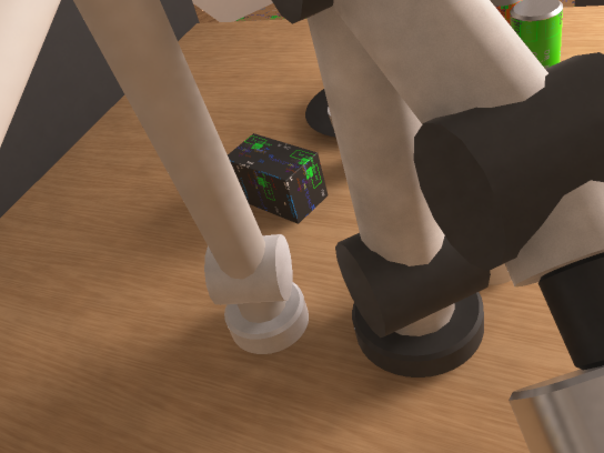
distance camera the point at (269, 224)
I need it in centimeters. Reply in plain English.
It's about 88.1 centimeters away.
Say whether the box at pixel (279, 177) is located less than 40 centimeters from the camera that shot this.
no
I'd like the distance from the camera to the point at (415, 112). I need it in centimeters. Reply in plain English.
43.3 centimeters, roughly.
